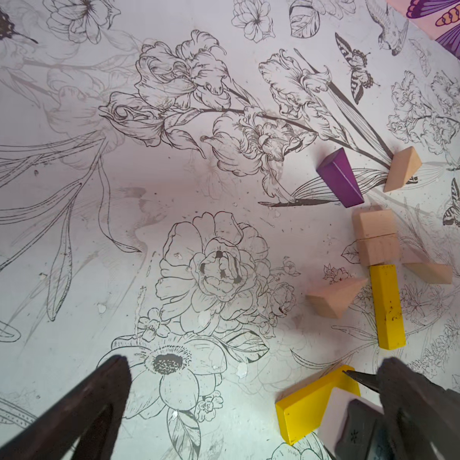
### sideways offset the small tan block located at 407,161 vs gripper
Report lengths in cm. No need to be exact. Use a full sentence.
In the left-right direction, the small tan block located at 407,161 is displaced from the claw by 20 centimetres to the right.

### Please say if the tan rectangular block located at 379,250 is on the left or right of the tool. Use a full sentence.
With respect to the fingers, the tan rectangular block located at 379,250 is located on the right.

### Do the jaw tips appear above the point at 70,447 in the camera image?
Yes.

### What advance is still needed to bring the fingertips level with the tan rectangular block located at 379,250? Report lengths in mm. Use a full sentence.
Looking down the gripper's axis, the fingertips are behind the tan rectangular block located at 379,250 by 204 millimetres.

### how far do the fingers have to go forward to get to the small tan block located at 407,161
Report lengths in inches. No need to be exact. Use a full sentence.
In the gripper's forward direction, the gap from the tips to the small tan block located at 407,161 measures 11 inches.

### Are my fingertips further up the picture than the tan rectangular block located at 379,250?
No.

